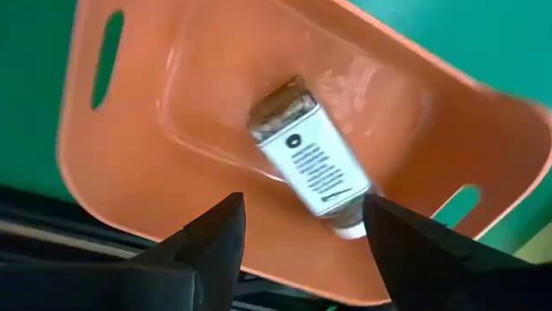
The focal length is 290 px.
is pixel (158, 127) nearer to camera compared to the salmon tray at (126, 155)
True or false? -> false
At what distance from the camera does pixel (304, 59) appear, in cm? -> It's about 17.7 cm away.
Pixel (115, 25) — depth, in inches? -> Maybe 6.5 in.
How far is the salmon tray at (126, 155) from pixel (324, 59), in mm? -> Around 131 mm, point to point.
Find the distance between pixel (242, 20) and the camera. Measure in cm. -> The depth is 16.6 cm.
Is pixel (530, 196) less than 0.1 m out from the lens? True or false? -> false
